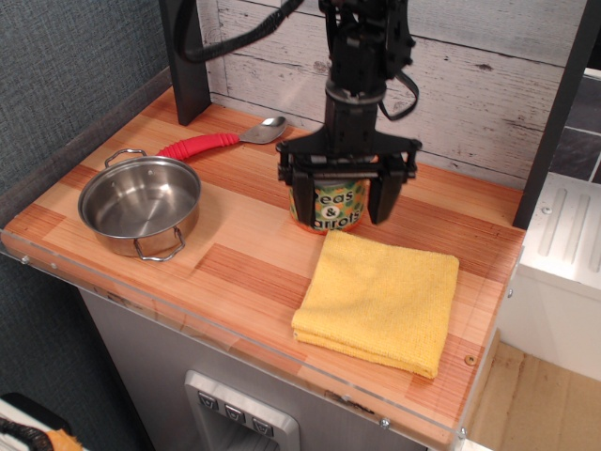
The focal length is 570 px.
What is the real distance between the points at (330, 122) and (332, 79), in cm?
3.6
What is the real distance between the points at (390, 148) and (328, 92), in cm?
6.4
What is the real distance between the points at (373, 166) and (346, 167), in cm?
2.0
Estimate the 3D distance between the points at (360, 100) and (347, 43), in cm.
3.5
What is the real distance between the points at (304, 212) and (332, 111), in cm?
8.1
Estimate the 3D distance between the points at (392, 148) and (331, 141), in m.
0.044
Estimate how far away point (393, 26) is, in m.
0.330
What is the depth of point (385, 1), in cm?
31.6
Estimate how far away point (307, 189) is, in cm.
40.6
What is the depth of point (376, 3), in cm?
30.8
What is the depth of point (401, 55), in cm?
35.9
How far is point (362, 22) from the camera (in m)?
0.365
